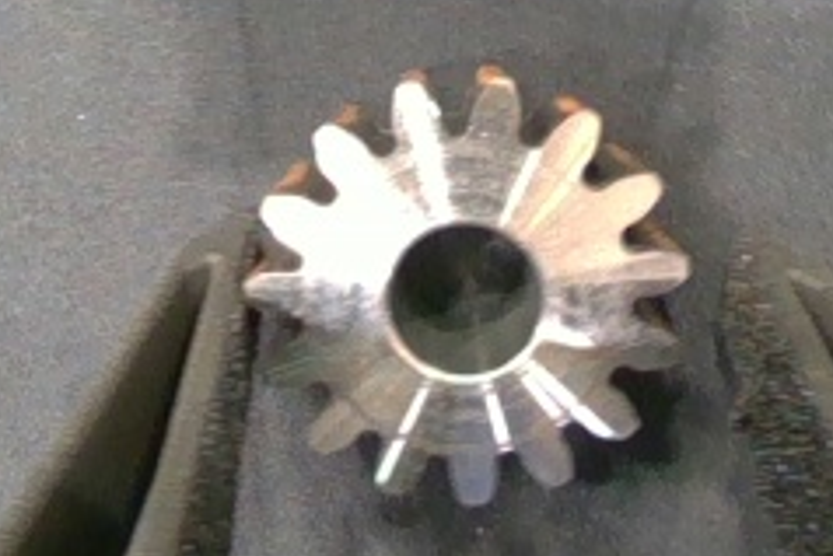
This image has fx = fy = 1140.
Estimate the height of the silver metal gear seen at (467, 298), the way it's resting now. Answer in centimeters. 2.3 cm
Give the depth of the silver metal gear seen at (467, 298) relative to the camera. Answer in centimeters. 12.0 cm
